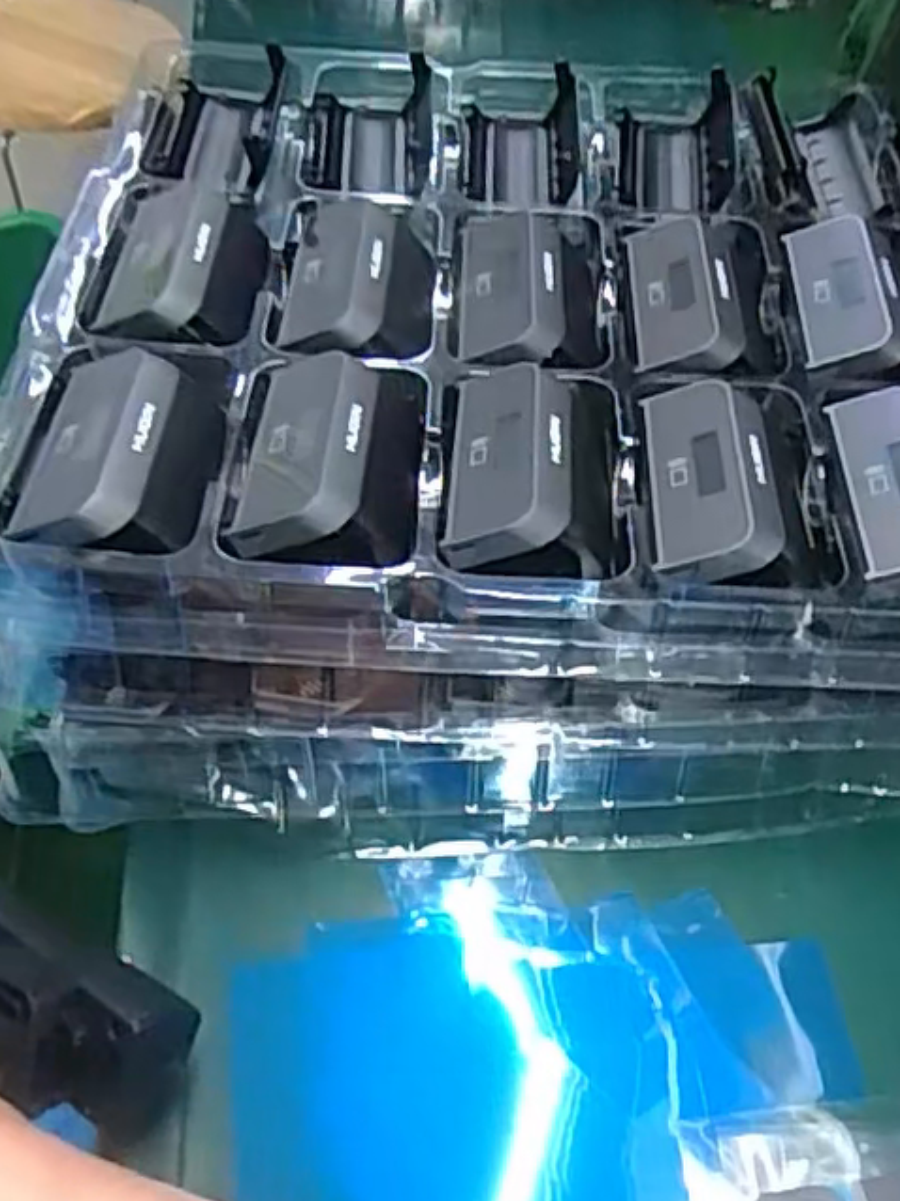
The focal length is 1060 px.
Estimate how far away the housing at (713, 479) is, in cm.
31.1
